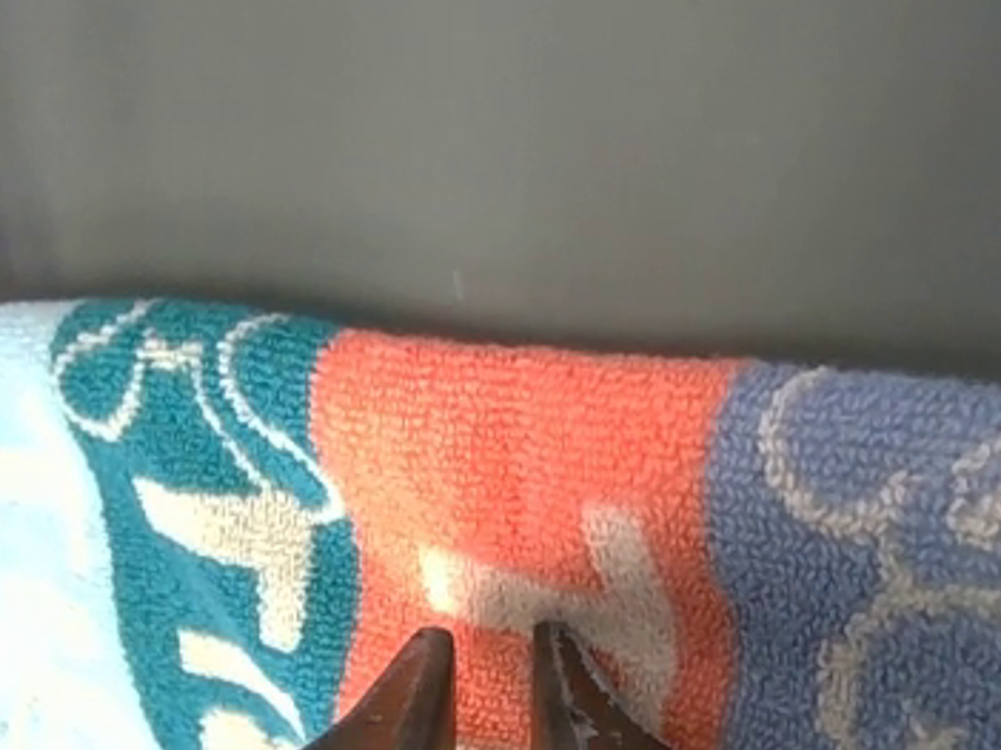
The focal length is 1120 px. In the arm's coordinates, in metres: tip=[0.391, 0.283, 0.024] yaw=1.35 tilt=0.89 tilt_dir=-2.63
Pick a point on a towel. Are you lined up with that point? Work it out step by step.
Towel: pixel (973, 631)
Where the gripper would land if lowered vertically: (493, 648)
Gap right in the picture ≈ 0.062 m
Gap up in the picture ≈ 0.018 m
Picture right, in the arm's axes = (cos(yaw), sin(yaw)) = (cos(1.35), sin(1.35)) = (0.219, 0.976)
Picture up, in the arm's axes = (-sin(yaw), cos(yaw)) = (-0.976, 0.219)
Move = gap right × picture right + gap up × picture up = 0.062 × (0.219, 0.976) + 0.018 × (-0.976, 0.219) = (-0.004, 0.064) m
Target = tip + move = (0.391, 0.283) + (-0.004, 0.064) = (0.387, 0.347) m
Length of the move = √((-0.004)² + 0.064²) = 0.064 m
Lined up (within 0.02 m)? 0.064 ≥ 0.02, so no
